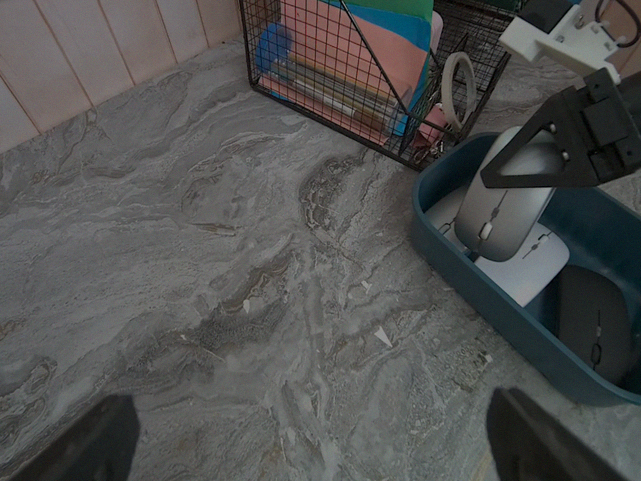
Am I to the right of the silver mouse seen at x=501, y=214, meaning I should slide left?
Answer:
No.
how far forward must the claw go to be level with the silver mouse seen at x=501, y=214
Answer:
21.7 cm.
